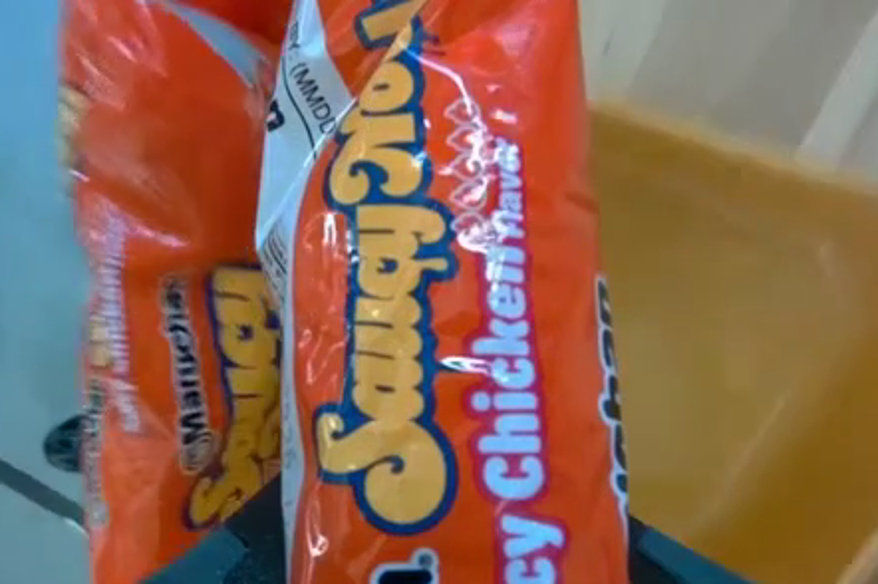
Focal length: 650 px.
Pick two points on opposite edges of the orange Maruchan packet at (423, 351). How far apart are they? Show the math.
Physical span ~ 3.5 cm
Edges: (283, 360), (612, 339)
Apparent span = sqrt((612 - 283)**2 + (360 - 339)**2) = 330 px
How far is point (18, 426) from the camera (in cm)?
150.2
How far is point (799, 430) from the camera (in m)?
0.19
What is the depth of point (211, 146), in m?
0.14
